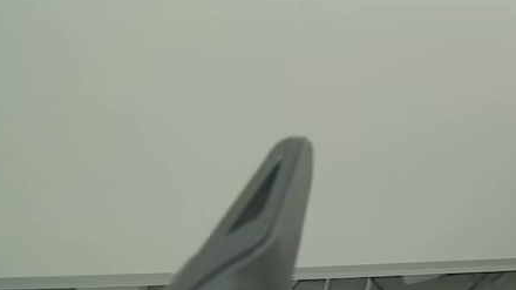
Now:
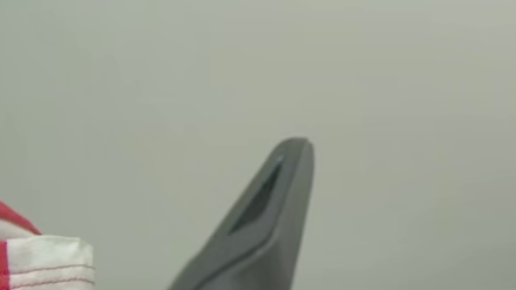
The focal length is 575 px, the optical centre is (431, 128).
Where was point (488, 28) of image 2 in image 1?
out of view
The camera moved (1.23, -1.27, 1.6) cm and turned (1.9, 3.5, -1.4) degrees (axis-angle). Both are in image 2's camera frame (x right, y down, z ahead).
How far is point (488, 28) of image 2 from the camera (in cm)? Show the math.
In image 1: out of view, so can't triangulate
Estimated depth ≈ 60.2 cm
